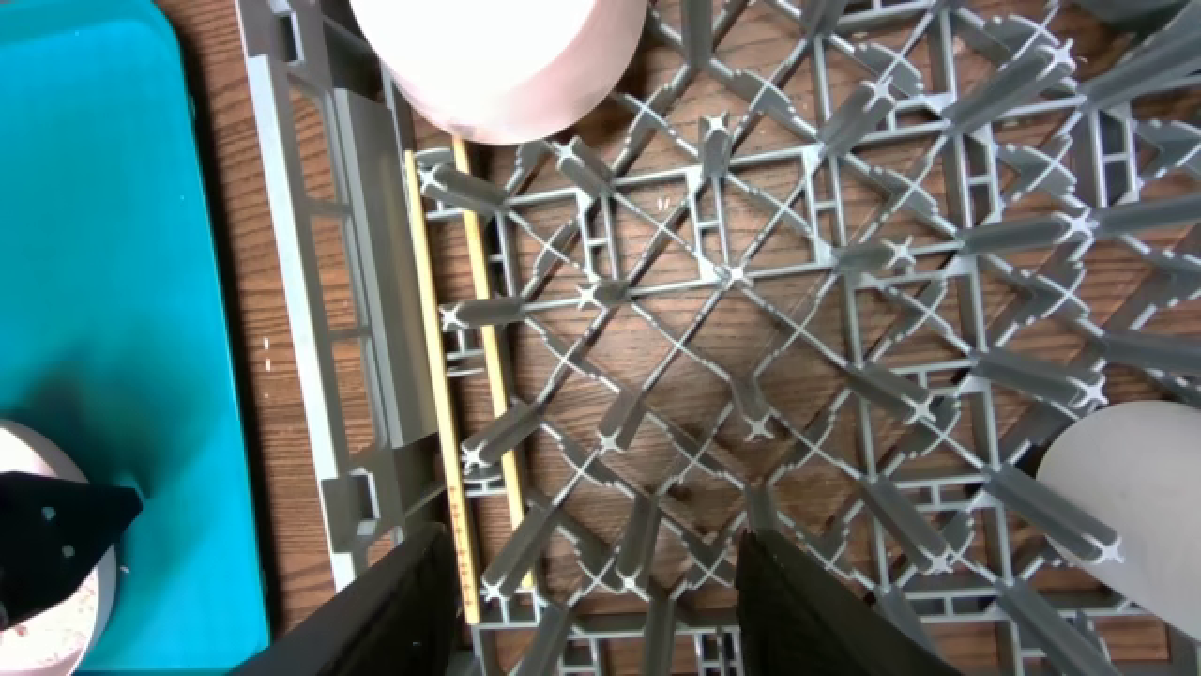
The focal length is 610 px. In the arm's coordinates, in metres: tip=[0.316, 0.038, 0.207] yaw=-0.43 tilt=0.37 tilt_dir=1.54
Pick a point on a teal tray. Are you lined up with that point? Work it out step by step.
Teal tray: pixel (115, 331)
Where the gripper would land: (661, 370)
Offset right in the image ≈ -0.324 m
Offset up in the image ≈ 0.013 m
Image right, in the arm's axes = (cos(yaw), sin(yaw)) = (cos(-0.43), sin(-0.43)) = (0.909, -0.417)
Image up, in the arm's axes = (-sin(yaw), cos(yaw)) = (0.417, 0.909)
Move = offset right * image right + offset up * image up = -0.324 * (0.909, -0.417) + 0.013 * (0.417, 0.909) = (-0.289, 0.147) m
Target = tip + move = (0.316, 0.038) + (-0.289, 0.147) = (0.027, 0.185) m
Length of the move = sqrt((-0.289)^2 + 0.147^2) = 0.324 m
Lined up (within 0.02 m)? 0.324 >= 0.02, so no
